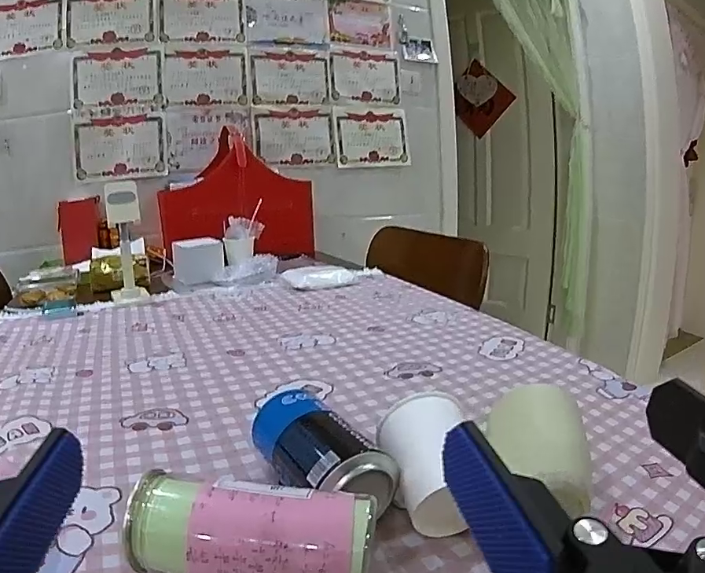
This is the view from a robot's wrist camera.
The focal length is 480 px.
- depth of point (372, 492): 28.7 cm
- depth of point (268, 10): 134.2 cm
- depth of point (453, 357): 60.7 cm
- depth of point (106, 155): 121.7 cm
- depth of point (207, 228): 119.5 cm
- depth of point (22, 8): 99.3 cm
